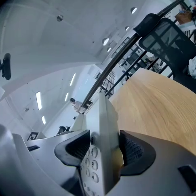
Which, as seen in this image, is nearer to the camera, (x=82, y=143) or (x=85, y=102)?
(x=82, y=143)

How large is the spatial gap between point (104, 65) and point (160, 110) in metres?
6.691

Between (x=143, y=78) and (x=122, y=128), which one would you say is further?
(x=143, y=78)

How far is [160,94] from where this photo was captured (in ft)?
0.566

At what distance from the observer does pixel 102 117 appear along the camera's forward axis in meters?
0.100

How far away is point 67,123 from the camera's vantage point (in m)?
4.456

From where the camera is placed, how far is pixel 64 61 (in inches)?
65.86

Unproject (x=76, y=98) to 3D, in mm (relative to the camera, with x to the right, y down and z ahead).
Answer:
(-1974, 69, 5561)

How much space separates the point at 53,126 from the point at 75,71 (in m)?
4.596

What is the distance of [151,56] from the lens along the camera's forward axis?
357.5 cm

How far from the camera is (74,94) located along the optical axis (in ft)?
18.470

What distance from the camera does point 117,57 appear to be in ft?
1.973

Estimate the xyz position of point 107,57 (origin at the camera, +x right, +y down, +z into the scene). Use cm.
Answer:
(90.3, -412.1, 560.0)

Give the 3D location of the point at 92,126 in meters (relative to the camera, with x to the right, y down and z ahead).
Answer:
(-0.011, 0.055, 0.111)

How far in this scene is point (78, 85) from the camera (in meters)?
5.360

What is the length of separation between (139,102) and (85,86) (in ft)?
17.011

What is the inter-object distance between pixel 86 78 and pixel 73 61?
10.177 ft

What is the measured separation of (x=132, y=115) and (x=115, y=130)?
22.1cm

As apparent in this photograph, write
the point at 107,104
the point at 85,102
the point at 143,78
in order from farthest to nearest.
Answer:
the point at 85,102, the point at 143,78, the point at 107,104

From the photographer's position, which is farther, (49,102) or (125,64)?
(125,64)

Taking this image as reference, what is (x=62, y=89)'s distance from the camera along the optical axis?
4.578 m

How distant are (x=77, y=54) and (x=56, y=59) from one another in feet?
5.286

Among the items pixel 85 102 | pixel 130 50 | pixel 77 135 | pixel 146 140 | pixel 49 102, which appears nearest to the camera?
pixel 146 140
